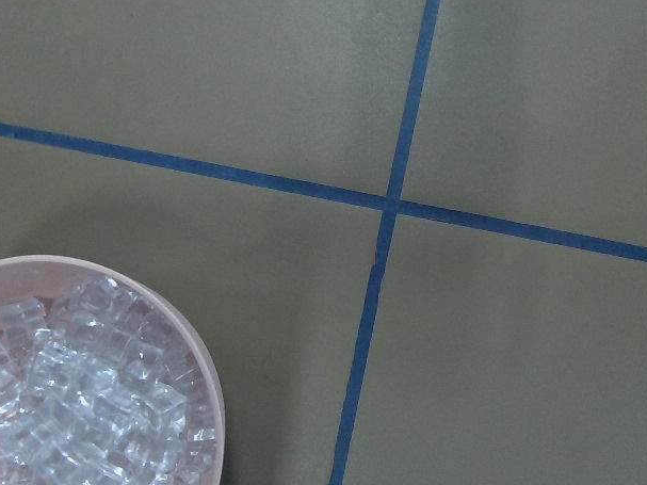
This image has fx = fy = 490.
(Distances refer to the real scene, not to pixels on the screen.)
the spot at x=126, y=133 to the spot at x=244, y=65 straight line ... 102mm
the spot at x=179, y=350 to the spot at x=410, y=478 straight line ... 185mm
the spot at x=272, y=66 to the spot at x=589, y=242 straight line ... 261mm
the spot at x=244, y=65 z-depth ... 366mm
the spot at x=179, y=350 distance from viewpoint ... 305mm
the spot at x=410, y=478 observed depth ... 347mm
